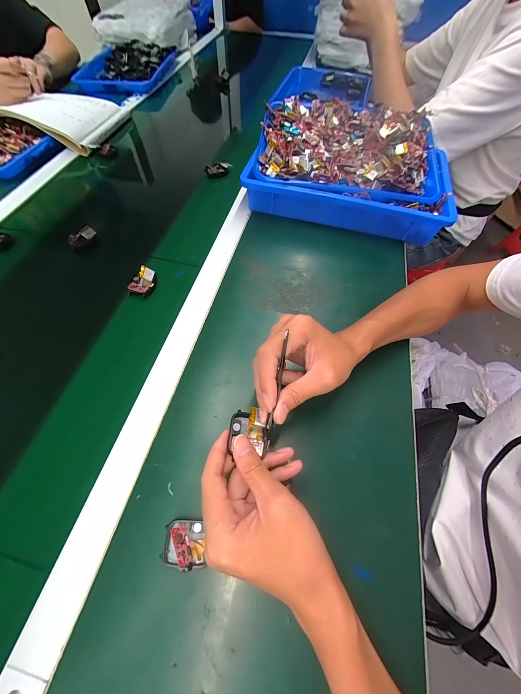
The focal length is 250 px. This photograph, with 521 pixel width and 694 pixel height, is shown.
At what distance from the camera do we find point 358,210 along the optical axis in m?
0.43

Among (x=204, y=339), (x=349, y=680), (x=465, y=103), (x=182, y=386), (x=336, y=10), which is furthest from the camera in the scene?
(x=336, y=10)

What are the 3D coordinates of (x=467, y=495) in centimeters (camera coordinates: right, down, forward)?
(28.6, 20.5, 35.0)

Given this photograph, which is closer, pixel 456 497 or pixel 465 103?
pixel 456 497

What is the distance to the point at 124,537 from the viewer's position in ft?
0.82

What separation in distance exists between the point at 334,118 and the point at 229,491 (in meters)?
0.68

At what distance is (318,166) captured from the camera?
44.2 centimetres

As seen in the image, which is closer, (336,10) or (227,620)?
(227,620)

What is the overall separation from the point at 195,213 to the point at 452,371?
93.5 cm

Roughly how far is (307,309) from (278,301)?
4.6 centimetres

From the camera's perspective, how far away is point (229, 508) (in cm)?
19.4

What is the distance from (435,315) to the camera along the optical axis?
1.111ft

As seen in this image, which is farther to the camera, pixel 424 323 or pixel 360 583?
pixel 424 323

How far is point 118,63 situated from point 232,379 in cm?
116.5

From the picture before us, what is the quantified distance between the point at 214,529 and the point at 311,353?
0.531 feet

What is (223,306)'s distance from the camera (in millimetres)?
381

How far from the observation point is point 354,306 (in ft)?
1.29

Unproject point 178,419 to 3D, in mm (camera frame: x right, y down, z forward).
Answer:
(-99, 87, 305)

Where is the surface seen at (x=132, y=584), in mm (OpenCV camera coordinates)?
(-117, 218, 231)

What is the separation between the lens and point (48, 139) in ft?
1.88

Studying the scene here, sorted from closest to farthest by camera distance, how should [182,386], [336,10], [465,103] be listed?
[182,386] → [465,103] → [336,10]

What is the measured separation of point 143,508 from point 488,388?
1033mm

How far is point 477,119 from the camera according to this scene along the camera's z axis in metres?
0.52
